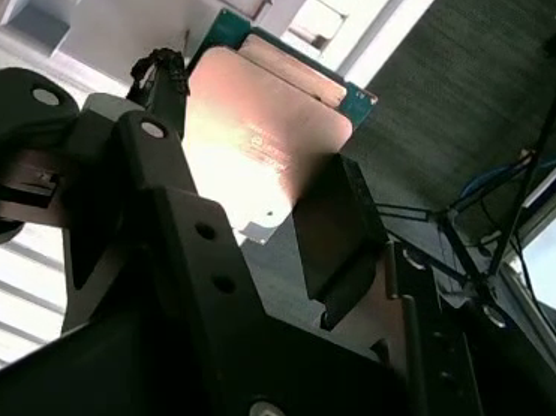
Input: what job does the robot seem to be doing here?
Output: handling a computer chip
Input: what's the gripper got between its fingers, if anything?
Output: a computer processor chip
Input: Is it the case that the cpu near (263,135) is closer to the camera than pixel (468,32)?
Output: yes
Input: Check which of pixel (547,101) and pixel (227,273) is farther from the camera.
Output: pixel (547,101)
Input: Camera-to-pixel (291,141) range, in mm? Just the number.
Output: 153
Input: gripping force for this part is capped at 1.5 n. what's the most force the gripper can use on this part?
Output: it can use up to 1.5 n of gripping force.
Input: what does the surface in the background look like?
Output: it's a dark grey surface with a faint streaky texture.
